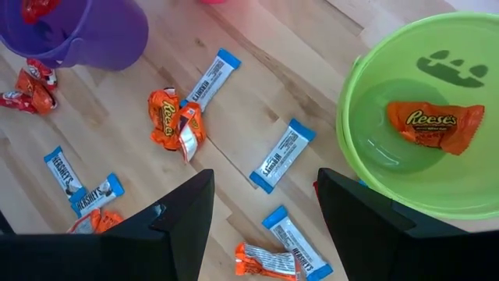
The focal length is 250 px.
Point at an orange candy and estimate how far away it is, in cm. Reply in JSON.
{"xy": [432, 124], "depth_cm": 25.8}
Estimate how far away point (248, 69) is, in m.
0.333
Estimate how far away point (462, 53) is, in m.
0.210
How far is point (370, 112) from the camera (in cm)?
29.0
